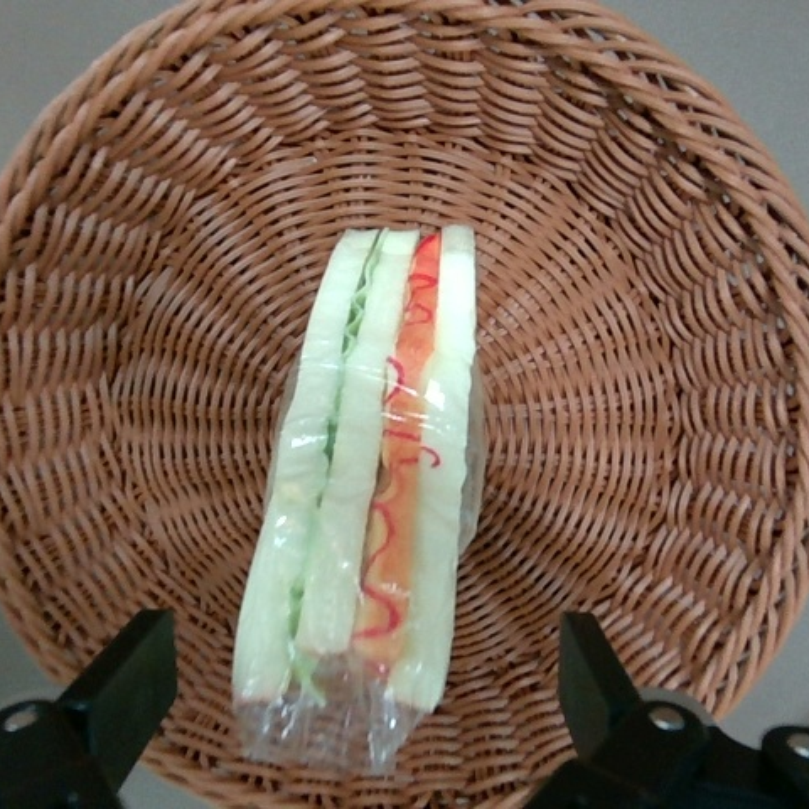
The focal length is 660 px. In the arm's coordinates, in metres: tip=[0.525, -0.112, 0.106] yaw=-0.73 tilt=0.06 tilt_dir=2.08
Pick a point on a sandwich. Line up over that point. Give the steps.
Sandwich: at (376, 525)
Going straight down, the gripper lands at: (372, 622)
Gap right in the image ≈ 0.002 m
Gap up in the image ≈ 0.025 m
Image right, in the arm's axes = (cos(yaw), sin(yaw)) = (cos(-0.73), sin(-0.73)) = (0.745, -0.667)
Image up, in the arm's axes = (-sin(yaw), cos(yaw)) = (0.667, 0.745)
Move = gap right * image right + gap up * image up = 0.002 * (0.745, -0.667) + 0.025 * (0.667, 0.745) = (0.018, 0.017) m
Goal = tip + move = (0.525, -0.112) + (0.018, 0.017) = (0.543, -0.095) m
Length of the move = sqrt(0.018^2 + 0.017^2) = 0.025 m
Lined up already (within 0.02 m)? 0.025 >= 0.02, so no
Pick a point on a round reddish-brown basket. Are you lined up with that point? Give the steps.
Round reddish-brown basket: at (63, 388)
Going straight down, the gripper lands at: (372, 622)
Gap right in the image ≈ -0.125 m
Gap up in the image ≈ 0.051 m
Image right, in the arm's axes = (cos(yaw), sin(yaw)) = (cos(-0.73), sin(-0.73)) = (0.745, -0.667)
Image up, in the arm's axes = (-sin(yaw), cos(yaw)) = (0.667, 0.745)
Move = gap right * image right + gap up * image up = -0.125 * (0.745, -0.667) + 0.051 * (0.667, 0.745) = (-0.059, 0.121) m
Goal = tip + move = (0.525, -0.112) + (-0.059, 0.121) = (0.466, 0.009) m
Length of the move = sqrt((-0.059)^2 + 0.121^2) = 0.135 m
Lined up (within 0.02 m)? 0.135 >= 0.02, so no
